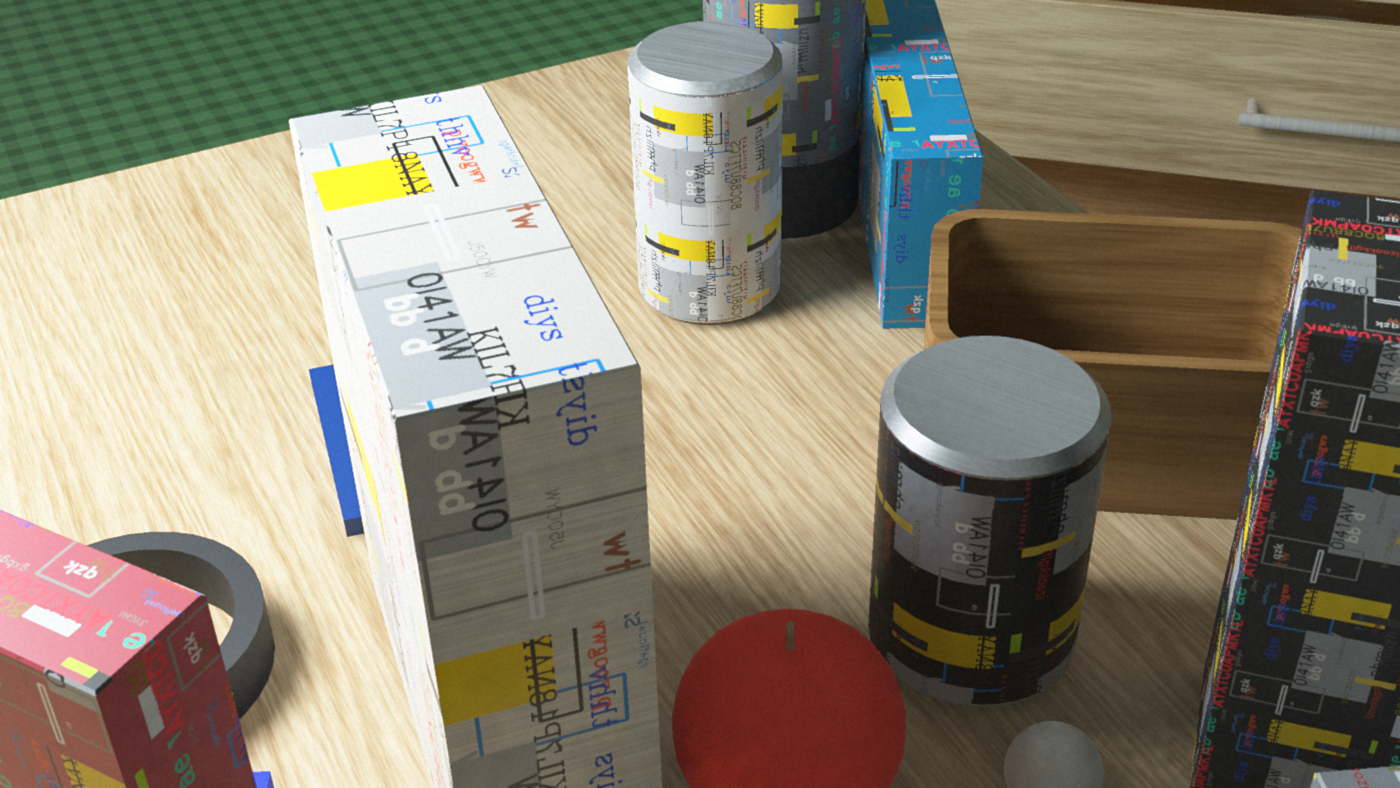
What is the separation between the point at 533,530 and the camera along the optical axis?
441mm

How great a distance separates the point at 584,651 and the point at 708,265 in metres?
0.32

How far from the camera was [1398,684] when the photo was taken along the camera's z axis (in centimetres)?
49.1

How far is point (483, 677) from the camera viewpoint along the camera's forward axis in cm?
46.5

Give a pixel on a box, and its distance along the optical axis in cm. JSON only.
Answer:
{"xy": [911, 151], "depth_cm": 72.8}

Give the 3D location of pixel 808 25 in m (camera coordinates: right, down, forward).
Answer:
(0.049, -0.166, 0.774)

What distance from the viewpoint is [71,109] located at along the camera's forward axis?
2284 mm

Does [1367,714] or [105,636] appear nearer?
[105,636]

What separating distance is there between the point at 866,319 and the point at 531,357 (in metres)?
0.38

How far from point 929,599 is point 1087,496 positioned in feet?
0.20

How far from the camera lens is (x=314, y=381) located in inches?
29.13

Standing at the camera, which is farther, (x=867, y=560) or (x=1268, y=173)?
(x=1268, y=173)

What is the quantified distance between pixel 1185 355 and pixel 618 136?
33.5 cm

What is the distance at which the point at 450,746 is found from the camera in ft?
1.56

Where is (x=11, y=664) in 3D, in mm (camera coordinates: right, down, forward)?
(-155, 61, 388)

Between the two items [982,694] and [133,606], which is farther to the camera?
[982,694]

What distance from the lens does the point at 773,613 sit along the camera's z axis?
544mm

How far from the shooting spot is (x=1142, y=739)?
58.2cm
